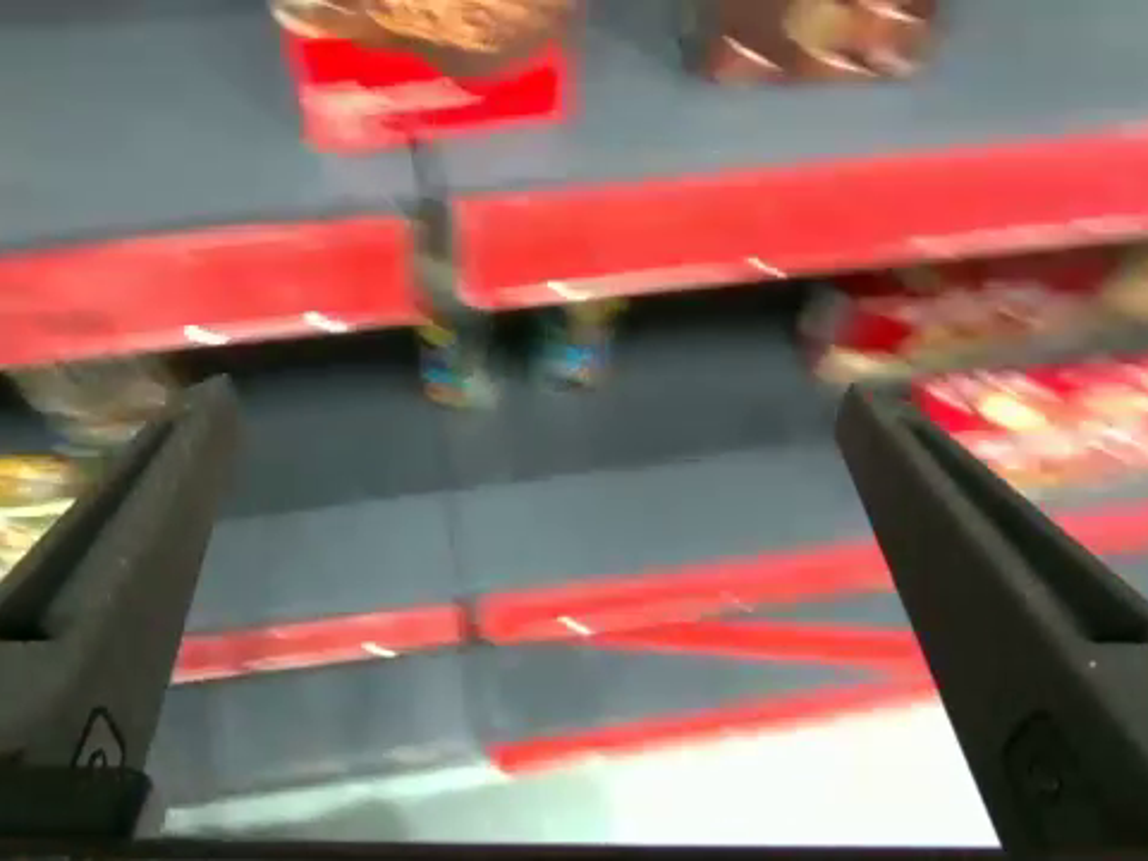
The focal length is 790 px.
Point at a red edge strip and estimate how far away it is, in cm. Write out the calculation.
Location: (221, 285)
Edges: (60, 250), (72, 357)
Apparent size = √((72 - 60)² + (357 - 250)²) = 108 px
True size ≈ 4.2 cm
Distance from the camera = focal length · true size / apparent size = 790 · 4.2 / 108 = 30.7 cm
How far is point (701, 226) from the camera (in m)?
0.313
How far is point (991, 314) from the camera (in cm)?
69.9
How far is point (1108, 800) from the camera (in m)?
0.071
